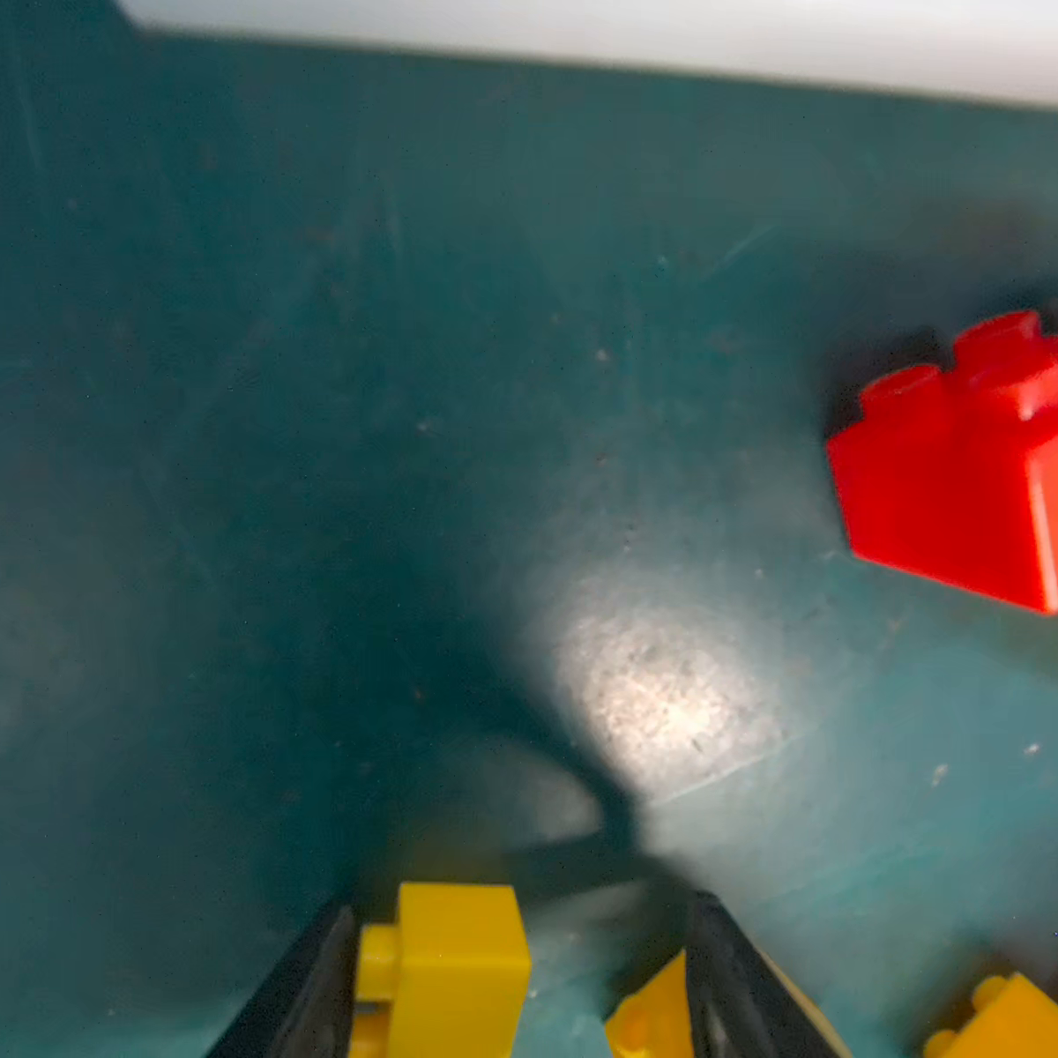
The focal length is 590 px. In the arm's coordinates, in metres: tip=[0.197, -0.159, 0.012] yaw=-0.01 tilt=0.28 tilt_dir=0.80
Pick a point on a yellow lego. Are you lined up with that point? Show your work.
Yellow lego: at (462, 960)
Going straight down, the gripper lands at: (514, 904)
Gap right in the picture ≈ -0.010 m
Gap up in the picture ≈ 0.003 m
Picture right, in the arm's axes = (cos(yaw), sin(yaw)) = (cos(-0.01), sin(-0.01)) = (1.000, -0.010)
Picture up, in the arm's axes = (-sin(yaw), cos(yaw)) = (0.010, 1.000)
Move = gap right × picture right + gap up × picture up = -0.010 × (1.000, -0.010) + 0.003 × (0.010, 1.000) = (-0.010, 0.003) m
Target = tip + move = (0.197, -0.159) + (-0.010, 0.003) = (0.187, -0.156) m
Distance to move = √((-0.010)² + 0.003²) = 0.010 m
Lined up (within 0.02 m)? 0.010 < 0.02, so yes
